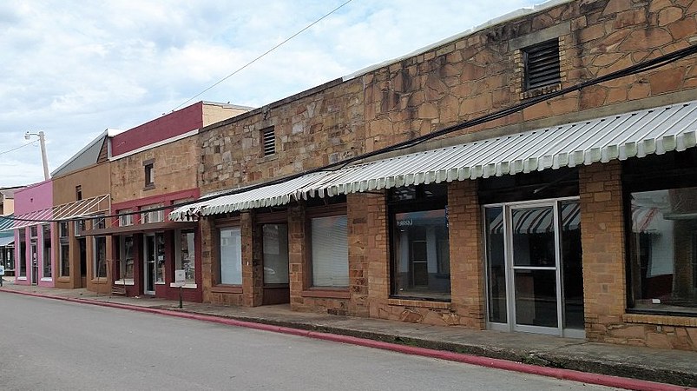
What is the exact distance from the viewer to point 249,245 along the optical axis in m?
18.3

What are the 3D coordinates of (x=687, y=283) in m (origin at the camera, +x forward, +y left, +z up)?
(9.23, -4.69, -1.22)

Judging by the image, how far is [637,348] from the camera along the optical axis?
925 cm

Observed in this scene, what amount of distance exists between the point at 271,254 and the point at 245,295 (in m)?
1.35

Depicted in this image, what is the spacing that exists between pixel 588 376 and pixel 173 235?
1658cm

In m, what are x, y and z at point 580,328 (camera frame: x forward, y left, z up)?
(10.50, -3.65, -2.08)

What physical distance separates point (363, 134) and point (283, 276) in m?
6.02

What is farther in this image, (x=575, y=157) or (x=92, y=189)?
(x=92, y=189)

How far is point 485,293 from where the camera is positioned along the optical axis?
11859mm

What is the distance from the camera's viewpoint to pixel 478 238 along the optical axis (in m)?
11.9

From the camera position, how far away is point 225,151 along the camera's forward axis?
19.6 meters

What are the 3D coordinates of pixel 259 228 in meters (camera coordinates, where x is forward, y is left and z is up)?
(18.45, 2.45, -0.90)

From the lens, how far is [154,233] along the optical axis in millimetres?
23406

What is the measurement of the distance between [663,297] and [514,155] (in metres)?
2.91

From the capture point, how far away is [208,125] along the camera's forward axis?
68.1 feet

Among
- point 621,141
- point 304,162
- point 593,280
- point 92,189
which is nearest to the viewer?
point 621,141

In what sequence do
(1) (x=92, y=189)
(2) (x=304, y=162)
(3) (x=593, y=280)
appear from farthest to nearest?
(1) (x=92, y=189) > (2) (x=304, y=162) > (3) (x=593, y=280)

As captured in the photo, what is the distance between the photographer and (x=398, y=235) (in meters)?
13.8

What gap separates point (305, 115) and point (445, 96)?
482cm

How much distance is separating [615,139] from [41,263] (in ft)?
106

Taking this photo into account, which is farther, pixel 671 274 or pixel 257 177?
pixel 257 177

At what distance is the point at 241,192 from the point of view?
17.1 m

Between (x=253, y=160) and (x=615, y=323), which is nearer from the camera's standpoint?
(x=615, y=323)
